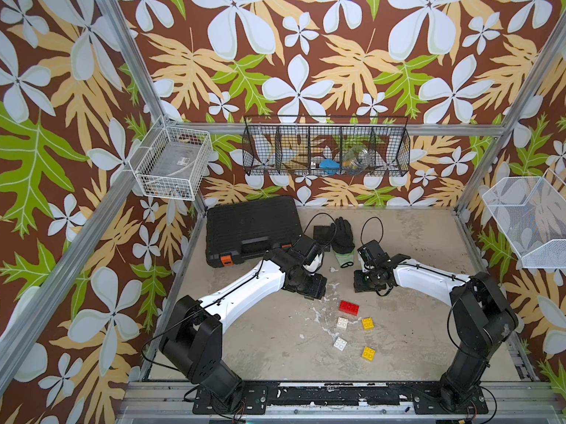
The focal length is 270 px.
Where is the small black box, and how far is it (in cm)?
(320, 234), 106.1 cm
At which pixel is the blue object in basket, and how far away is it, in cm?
(329, 166), 95.5 cm
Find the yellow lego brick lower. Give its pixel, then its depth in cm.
(369, 354), 82.0 cm
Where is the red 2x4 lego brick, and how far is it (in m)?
(347, 307), 0.911 m
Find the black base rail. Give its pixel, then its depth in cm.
(427, 398), 75.5 cm
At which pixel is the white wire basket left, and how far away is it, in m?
(172, 163), 0.869 m
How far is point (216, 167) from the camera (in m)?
1.097
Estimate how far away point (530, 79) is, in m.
0.826
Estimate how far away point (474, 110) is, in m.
0.913
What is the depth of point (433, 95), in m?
0.875
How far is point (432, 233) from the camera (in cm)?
114.1
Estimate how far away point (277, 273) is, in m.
0.570
